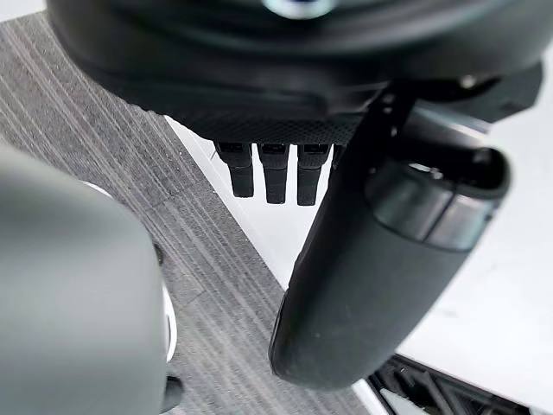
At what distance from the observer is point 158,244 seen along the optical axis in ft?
1.76

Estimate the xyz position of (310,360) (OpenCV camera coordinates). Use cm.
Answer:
(0.6, 3.6, 6.5)

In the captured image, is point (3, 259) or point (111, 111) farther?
point (111, 111)

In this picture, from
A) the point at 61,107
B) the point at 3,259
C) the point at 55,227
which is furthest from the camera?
the point at 61,107

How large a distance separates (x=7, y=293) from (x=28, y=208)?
0.145 ft

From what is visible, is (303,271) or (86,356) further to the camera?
(86,356)

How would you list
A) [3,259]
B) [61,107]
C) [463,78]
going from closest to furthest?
[463,78] → [3,259] → [61,107]

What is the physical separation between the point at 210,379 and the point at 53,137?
573 millimetres

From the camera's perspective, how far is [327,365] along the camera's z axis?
0.213 ft

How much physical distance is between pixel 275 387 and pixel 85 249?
2.090 feet

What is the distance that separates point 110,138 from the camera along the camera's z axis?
51.7 centimetres

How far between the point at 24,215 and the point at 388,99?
0.13m

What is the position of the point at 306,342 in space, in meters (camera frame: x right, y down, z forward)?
(0.004, 0.030, 0.062)

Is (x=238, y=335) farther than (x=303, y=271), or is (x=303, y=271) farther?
(x=238, y=335)

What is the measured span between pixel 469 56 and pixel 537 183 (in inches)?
5.58

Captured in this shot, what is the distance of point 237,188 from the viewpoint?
0.14 metres

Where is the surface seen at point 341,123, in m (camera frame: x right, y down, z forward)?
(0.013, -0.024, 0.064)

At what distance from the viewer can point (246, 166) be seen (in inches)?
5.03

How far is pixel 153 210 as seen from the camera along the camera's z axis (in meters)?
0.54

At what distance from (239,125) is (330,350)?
6.1 cm

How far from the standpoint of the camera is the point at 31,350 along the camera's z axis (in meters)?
0.07

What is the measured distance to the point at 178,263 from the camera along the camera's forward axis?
548 mm

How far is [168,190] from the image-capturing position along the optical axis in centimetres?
55.0
